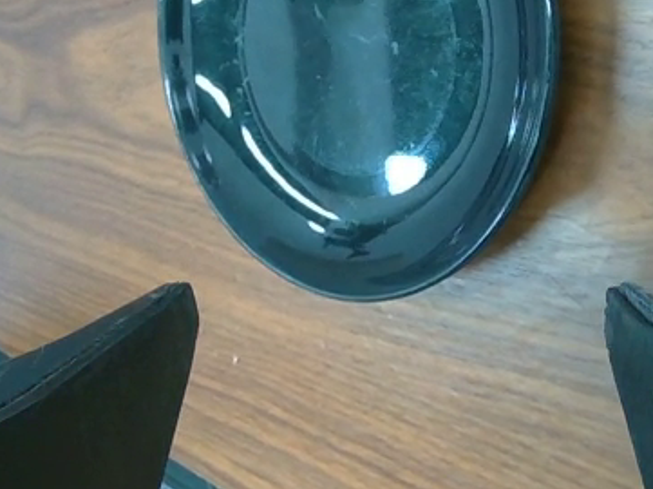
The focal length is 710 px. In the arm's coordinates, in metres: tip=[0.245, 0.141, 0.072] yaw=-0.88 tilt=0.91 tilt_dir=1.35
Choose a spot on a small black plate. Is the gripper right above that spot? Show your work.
Small black plate: at (351, 29)
Spot straight below the gripper: (534, 240)
Offset right in the picture ≈ -0.059 m
Offset up in the picture ≈ 0.057 m
Picture right, in the arm's axes = (cos(yaw), sin(yaw)) = (cos(-0.88), sin(-0.88)) = (0.637, -0.771)
Picture up, in the arm's axes = (-sin(yaw), cos(yaw)) = (0.771, 0.637)
Move = offset right · picture right + offset up · picture up = -0.059 · (0.637, -0.771) + 0.057 · (0.771, 0.637) = (0.006, 0.082) m
Target = tip + move = (0.245, 0.141) + (0.006, 0.082) = (0.251, 0.223) m
Length of the move = √(0.006² + 0.082²) = 0.082 m
Lined up (within 0.02 m)? 0.082 ≥ 0.02, so no
